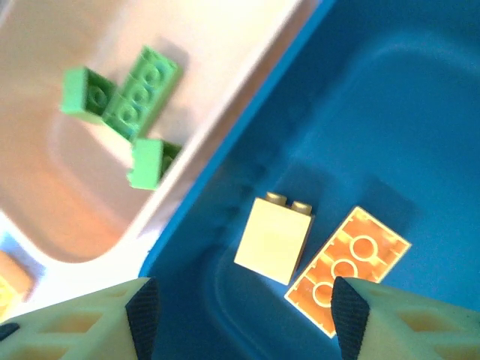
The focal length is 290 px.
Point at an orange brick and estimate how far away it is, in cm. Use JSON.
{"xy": [349, 265], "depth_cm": 15.3}
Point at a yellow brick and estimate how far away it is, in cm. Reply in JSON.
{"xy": [274, 240], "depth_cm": 15.6}
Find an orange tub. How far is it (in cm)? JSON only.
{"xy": [76, 195], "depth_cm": 22.3}
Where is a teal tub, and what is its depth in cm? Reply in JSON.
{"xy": [390, 112], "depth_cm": 17.1}
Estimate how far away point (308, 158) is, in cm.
18.3
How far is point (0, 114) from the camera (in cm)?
20.6
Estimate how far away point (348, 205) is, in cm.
17.6
